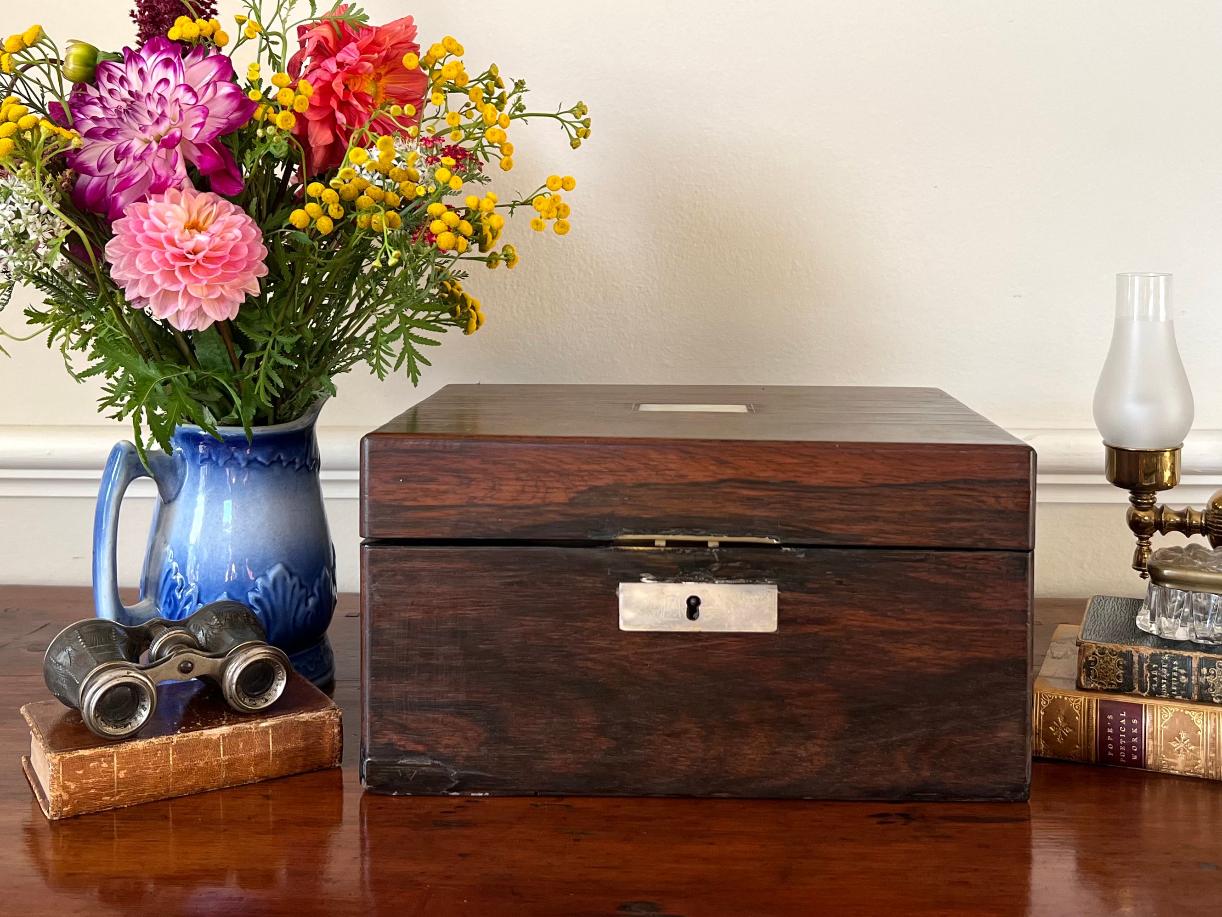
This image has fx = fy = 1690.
Need the wooden box's length. Report lengths in centimeters.
29.2 cm
What depth does the camera see the wooden box at, in centimeters?
73.8 cm
Tell me how far into the scene the flower bouquet sits, measured from the camera. Report lengths in centimeters.
81.2 cm
What's the real length of the rosewood box lid, longest dimension, in centimeters?
29.1 cm
